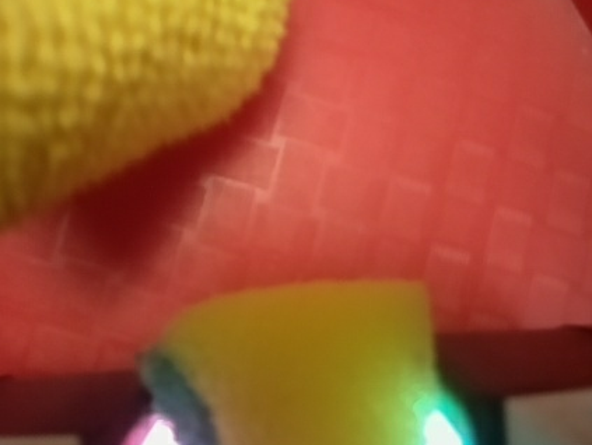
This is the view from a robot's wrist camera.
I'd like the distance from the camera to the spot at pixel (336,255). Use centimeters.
~7.1 centimeters
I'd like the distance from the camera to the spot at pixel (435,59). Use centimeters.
~7.3 centimeters
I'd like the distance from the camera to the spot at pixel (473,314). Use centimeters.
~7.4 centimeters
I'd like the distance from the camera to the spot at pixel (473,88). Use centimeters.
~7.4 centimeters
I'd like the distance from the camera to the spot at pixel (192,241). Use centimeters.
~6.8 centimeters
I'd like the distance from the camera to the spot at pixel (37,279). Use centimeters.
~6.5 centimeters
